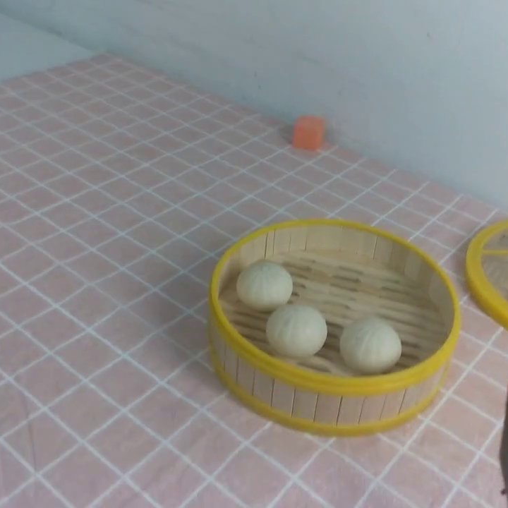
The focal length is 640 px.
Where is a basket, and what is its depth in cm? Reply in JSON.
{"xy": [363, 274], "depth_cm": 64.4}
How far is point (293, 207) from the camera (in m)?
0.784
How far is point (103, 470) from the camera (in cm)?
48.2
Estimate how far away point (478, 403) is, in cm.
55.6
